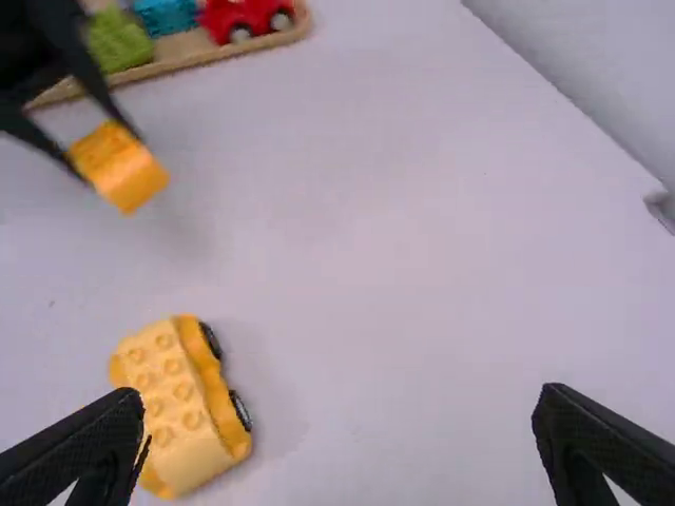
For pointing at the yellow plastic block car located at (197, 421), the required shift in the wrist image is down.
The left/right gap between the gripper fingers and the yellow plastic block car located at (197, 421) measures 7 cm left.
